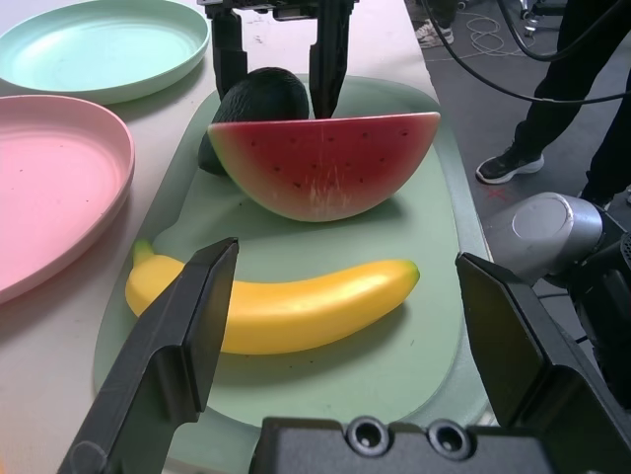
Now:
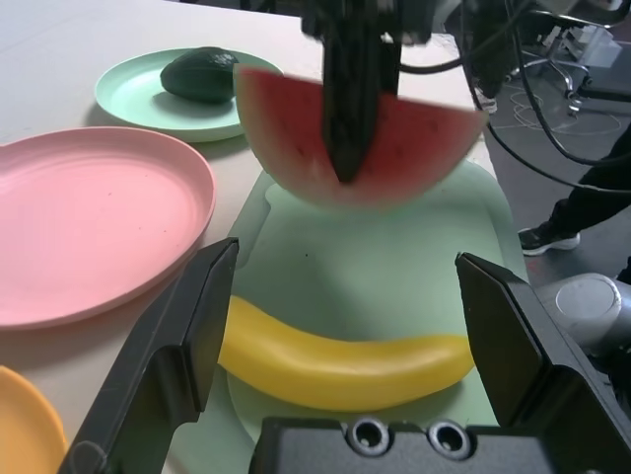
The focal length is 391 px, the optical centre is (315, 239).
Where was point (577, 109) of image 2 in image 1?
[533, 29]
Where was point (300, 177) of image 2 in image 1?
moved
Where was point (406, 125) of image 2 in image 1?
moved
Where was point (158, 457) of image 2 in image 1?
on the gripper
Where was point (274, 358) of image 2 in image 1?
hidden
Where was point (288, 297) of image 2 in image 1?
hidden
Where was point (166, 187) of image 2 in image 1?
[84, 154]
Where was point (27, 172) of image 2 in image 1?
out of view
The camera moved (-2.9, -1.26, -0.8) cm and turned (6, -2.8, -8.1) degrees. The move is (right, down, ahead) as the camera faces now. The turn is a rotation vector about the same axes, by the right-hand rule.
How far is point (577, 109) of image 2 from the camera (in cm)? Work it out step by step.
In image 1: (533, 29)
Lens distortion: small
Corrected for the turn = (533, 29) rotated by (-6, 2.8, 8.1) degrees = (573, 107)
Shift in x = 573 - 577 = -4 px, too small to triangulate
Depth: about 210.3 cm
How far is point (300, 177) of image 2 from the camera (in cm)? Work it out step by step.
In image 1: it moved, so can't triangulate
Depth: about 21.6 cm
